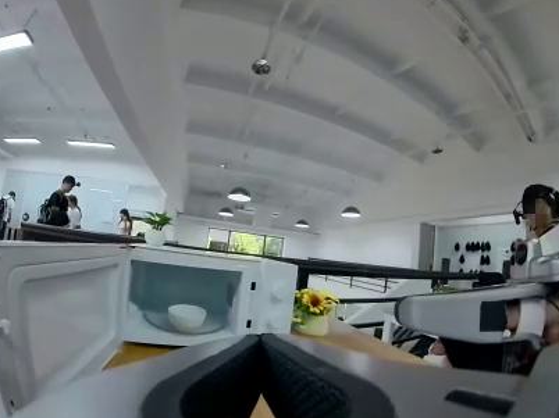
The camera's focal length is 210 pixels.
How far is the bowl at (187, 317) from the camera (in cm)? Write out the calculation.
Real span ≈ 9.2 cm
Opposite edges: (168, 319), (205, 319)
Span in pixels = 205 - 168 = 37 px
Depth = focal length · real span / span in pixels = 210 · 9.2 / 37 = 52.2 cm
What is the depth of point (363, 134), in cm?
373.1
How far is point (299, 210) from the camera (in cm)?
640.3
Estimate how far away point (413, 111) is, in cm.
289.2
